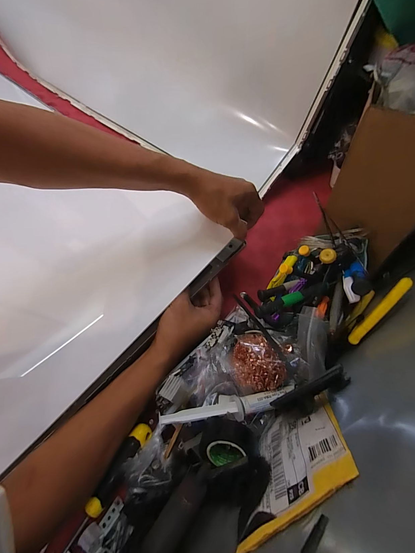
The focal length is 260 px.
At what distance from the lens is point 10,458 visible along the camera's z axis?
285 millimetres

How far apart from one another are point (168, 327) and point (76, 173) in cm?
21.0

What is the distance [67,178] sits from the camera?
290 mm

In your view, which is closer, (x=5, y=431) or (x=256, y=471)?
(x=256, y=471)

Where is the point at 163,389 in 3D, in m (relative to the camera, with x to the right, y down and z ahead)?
(-0.055, 0.140, 0.314)

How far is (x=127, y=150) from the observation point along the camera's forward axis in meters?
0.29

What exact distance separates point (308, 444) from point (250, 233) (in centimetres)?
36.2

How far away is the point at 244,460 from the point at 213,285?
0.757 feet

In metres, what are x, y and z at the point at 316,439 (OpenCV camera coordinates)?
(0.091, 0.135, 0.213)

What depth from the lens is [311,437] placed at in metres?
0.22

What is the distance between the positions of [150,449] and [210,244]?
0.28 meters

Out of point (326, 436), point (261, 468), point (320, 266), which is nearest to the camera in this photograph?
point (326, 436)

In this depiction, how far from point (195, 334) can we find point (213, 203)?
172mm

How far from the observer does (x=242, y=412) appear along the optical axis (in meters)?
0.26

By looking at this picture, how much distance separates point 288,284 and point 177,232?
0.19 m

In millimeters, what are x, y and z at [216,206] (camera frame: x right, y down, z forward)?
(11, -89, 334)

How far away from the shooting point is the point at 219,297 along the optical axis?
381 millimetres

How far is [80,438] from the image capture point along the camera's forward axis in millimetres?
281

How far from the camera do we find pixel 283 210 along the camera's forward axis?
52.9 cm

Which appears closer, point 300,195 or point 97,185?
point 97,185

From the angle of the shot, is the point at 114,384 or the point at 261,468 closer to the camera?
the point at 261,468

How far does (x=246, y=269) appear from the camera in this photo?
460 mm

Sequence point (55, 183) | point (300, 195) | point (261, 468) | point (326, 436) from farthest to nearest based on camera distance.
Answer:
1. point (300, 195)
2. point (55, 183)
3. point (261, 468)
4. point (326, 436)
